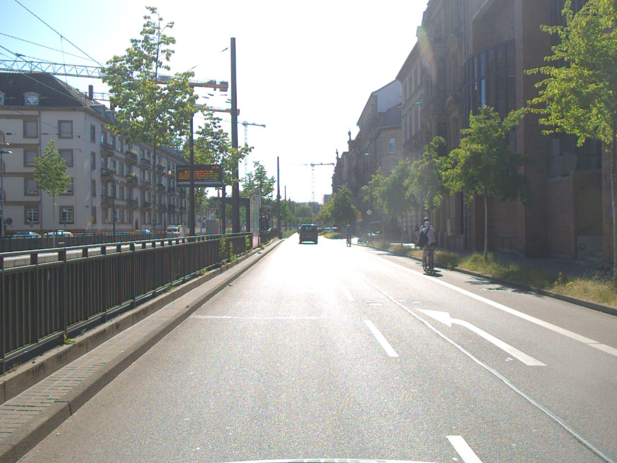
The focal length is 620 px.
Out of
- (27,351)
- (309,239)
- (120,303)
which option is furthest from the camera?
(309,239)

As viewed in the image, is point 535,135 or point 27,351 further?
point 535,135

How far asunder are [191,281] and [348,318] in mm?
4684

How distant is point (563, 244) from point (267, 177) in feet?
80.0

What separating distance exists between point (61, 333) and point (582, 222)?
2096cm

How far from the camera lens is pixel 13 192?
71611 millimetres

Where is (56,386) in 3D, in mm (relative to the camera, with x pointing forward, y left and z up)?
(5584, 2260, -1320)

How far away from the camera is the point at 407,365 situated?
713 centimetres

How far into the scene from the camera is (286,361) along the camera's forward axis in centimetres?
727

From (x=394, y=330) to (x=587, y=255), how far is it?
1597cm

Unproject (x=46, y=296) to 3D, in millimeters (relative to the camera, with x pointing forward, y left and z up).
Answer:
(6038, 2546, -600)

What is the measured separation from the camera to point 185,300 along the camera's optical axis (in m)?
11.9

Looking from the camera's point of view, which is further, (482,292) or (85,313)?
(482,292)

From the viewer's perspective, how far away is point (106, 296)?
792 cm

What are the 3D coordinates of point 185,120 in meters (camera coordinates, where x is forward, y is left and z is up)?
(13.96, 2.77, 2.38)

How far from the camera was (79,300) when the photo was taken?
6.88 metres

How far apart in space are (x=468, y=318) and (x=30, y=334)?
25.3ft

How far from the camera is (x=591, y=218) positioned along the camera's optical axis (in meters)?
23.1

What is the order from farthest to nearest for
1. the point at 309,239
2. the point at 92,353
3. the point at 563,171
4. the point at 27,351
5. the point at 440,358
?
the point at 309,239 > the point at 563,171 > the point at 440,358 > the point at 92,353 > the point at 27,351

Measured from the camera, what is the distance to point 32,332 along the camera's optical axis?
572 centimetres

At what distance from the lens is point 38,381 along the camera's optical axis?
550 centimetres

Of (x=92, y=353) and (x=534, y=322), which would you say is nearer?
(x=92, y=353)

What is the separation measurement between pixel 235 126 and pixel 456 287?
15.5m
